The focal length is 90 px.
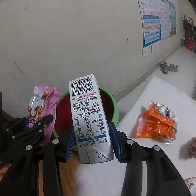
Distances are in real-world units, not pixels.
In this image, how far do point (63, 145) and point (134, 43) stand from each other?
695 mm

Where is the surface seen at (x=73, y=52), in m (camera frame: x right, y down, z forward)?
(-0.106, -0.208, 0.374)

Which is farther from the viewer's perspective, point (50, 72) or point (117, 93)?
point (117, 93)

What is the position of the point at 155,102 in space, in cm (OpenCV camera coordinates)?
(19.6, 1.3, 27.5)

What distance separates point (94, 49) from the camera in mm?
420

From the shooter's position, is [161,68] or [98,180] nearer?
[98,180]

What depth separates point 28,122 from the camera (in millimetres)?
157

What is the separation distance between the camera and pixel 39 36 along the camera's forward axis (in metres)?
0.24

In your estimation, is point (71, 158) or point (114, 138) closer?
point (114, 138)

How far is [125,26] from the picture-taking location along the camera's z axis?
1.355 feet

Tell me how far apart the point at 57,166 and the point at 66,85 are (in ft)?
1.48

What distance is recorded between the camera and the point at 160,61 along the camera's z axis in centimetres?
92.4

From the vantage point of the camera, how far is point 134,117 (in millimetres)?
268

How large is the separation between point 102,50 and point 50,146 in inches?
19.37

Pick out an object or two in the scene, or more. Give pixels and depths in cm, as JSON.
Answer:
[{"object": "barcode panel", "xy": [82, 86], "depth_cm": 11.3}]

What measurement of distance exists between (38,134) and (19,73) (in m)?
0.33

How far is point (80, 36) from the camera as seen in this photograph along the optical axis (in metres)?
0.34

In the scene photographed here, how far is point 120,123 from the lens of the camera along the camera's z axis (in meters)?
0.27
